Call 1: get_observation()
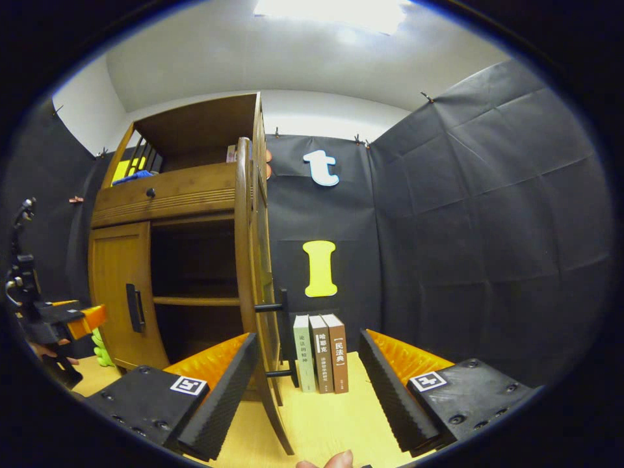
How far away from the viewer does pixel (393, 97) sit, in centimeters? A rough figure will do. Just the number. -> 166
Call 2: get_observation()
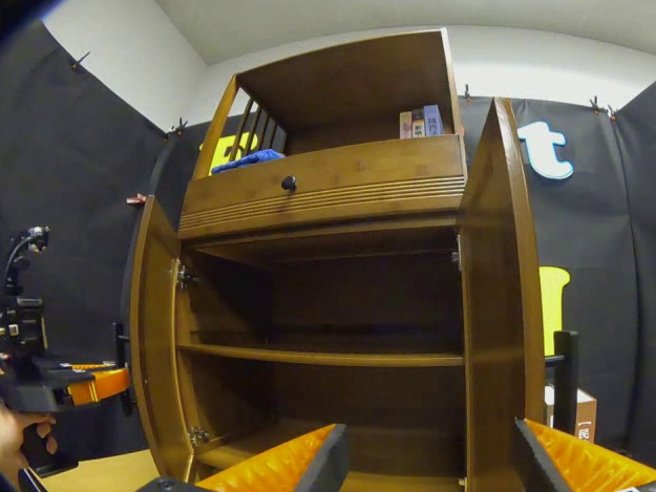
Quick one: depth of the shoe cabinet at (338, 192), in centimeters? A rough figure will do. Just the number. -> 53
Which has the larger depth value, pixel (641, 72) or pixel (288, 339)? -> pixel (641, 72)
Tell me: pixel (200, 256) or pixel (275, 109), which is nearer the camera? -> pixel (200, 256)
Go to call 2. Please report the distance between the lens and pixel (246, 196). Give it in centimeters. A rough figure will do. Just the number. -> 61
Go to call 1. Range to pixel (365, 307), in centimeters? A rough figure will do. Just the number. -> 100
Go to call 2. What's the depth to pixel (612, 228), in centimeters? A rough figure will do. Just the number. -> 78
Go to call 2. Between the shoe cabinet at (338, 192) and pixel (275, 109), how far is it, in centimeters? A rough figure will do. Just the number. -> 65
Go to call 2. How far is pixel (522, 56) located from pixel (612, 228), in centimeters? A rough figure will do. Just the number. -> 127
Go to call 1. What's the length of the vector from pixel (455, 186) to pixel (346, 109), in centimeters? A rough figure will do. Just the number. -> 152
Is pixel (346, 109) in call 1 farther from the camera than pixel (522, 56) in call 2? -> Yes
